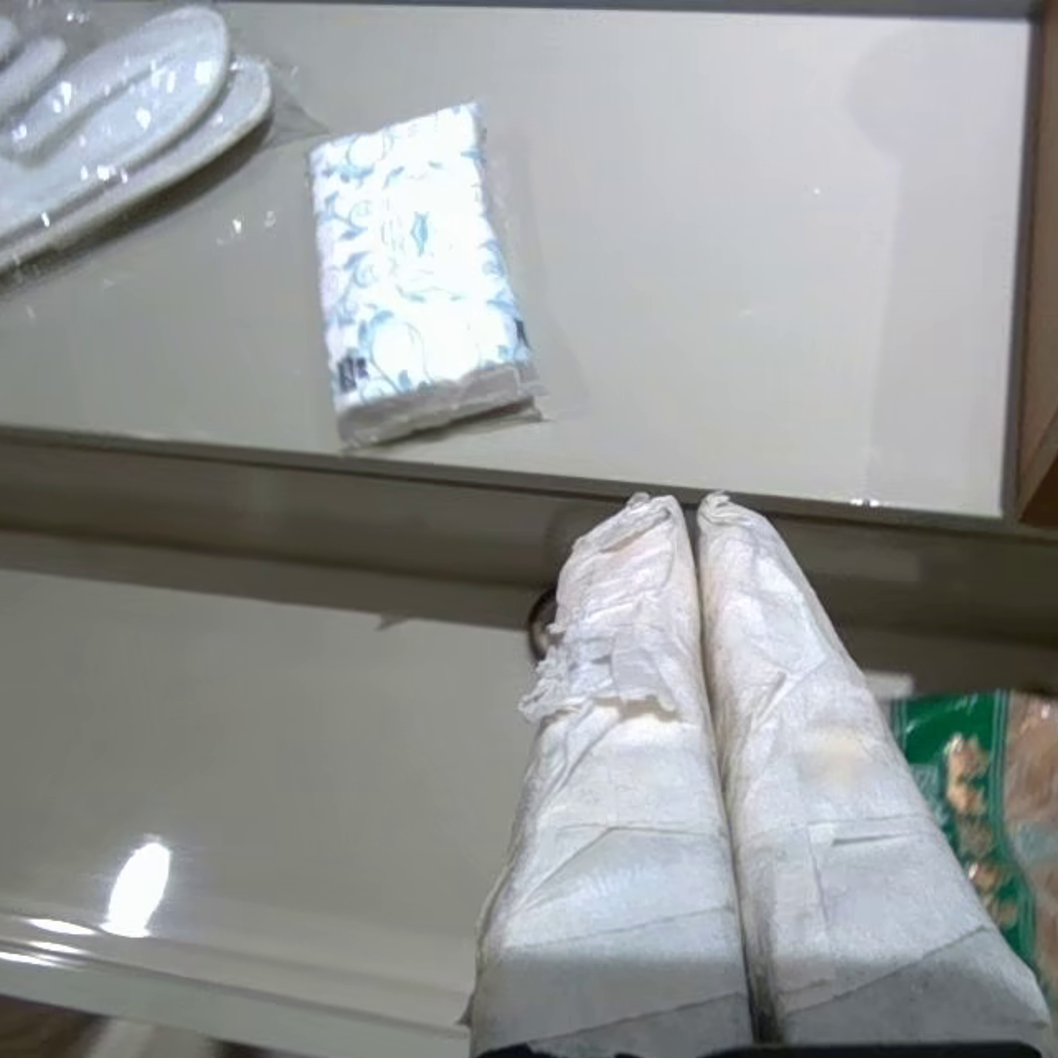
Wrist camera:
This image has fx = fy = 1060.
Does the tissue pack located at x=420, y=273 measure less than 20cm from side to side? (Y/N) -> Y
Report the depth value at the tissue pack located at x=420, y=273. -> 53.7cm
